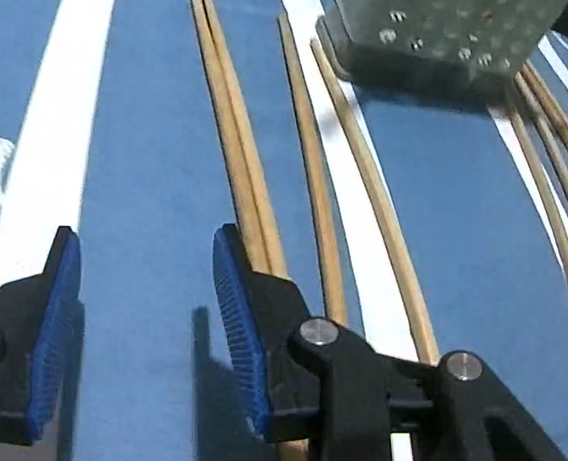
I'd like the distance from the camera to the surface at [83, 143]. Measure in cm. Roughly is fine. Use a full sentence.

The distance between the lens and the surface at [83, 143] is 18 cm.

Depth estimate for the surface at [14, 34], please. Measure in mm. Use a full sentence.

The estimated depth of the surface at [14, 34] from the camera is 198 mm.

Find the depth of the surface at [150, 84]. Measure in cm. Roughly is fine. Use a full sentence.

Measured from the camera, the surface at [150, 84] is 21 cm away.

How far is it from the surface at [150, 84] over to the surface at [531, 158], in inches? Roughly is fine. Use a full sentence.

A string stretched from the surface at [150, 84] to the surface at [531, 158] would measure 9 in.

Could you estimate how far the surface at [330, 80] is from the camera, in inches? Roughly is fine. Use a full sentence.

The camera sees the surface at [330, 80] at a depth of 10 in.

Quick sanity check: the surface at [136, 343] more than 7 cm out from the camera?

Yes.

